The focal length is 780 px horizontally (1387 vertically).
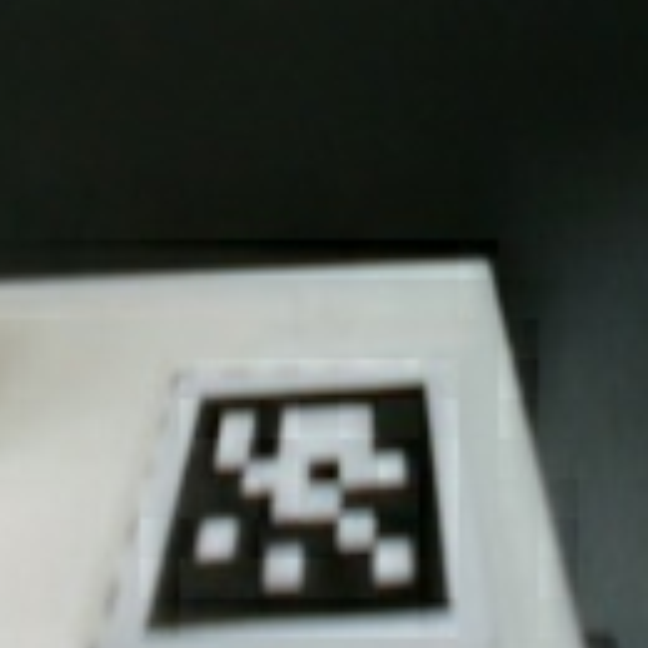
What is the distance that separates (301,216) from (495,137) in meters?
0.024

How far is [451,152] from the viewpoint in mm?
93

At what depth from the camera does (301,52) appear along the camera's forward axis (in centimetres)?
9.3

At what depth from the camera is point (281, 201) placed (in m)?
0.096

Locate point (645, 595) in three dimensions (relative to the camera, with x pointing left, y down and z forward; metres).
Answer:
(-0.042, 0.020, 0.102)

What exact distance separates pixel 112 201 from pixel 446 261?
4.1 cm

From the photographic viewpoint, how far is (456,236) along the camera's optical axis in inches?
3.75

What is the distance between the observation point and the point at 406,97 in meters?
0.093

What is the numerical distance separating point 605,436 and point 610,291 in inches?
0.43

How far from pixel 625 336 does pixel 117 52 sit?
0.212ft

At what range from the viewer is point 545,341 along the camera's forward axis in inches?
3.81

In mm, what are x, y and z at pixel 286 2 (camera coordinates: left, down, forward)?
(4, -21, 92)

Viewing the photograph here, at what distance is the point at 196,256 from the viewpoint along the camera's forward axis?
3.90 inches

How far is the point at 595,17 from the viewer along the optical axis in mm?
89

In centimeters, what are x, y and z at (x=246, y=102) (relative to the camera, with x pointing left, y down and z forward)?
(0.9, -1.5, 9.4)

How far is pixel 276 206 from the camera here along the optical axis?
97mm
